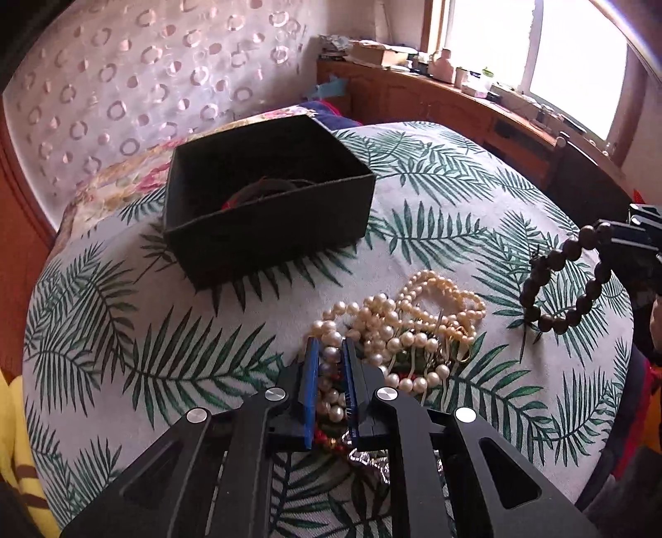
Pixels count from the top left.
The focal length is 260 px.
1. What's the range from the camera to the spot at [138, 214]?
The camera depth at the spot at [138, 214] is 21 cm.
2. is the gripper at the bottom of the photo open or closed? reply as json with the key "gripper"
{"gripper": "open"}
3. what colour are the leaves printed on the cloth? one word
green
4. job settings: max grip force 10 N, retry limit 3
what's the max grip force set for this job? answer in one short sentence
the max grip force is 10 N.
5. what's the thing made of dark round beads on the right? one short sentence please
it's a beaded bracelet.
